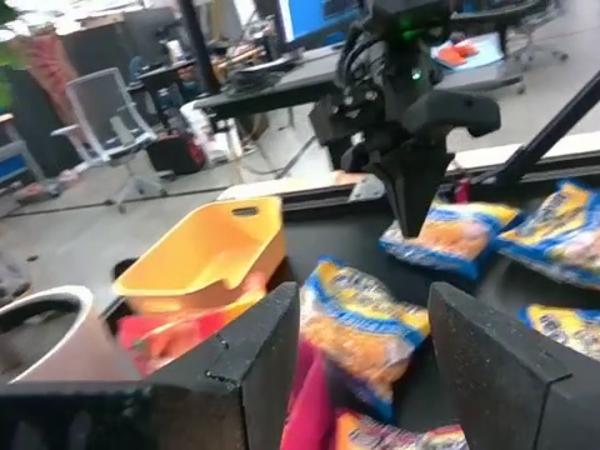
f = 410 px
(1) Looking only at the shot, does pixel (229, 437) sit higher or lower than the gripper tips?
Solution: lower
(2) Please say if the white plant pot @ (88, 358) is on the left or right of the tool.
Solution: left
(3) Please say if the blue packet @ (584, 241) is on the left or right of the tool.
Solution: right
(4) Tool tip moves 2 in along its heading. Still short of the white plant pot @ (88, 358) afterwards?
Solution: yes
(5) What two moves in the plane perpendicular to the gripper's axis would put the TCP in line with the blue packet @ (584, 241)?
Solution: right by 9.0 in, down by 3.3 in
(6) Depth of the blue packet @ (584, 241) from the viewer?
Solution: 14.8 in
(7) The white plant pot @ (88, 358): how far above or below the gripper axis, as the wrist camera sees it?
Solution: down by 5.2 in
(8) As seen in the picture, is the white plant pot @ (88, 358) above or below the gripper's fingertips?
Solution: below
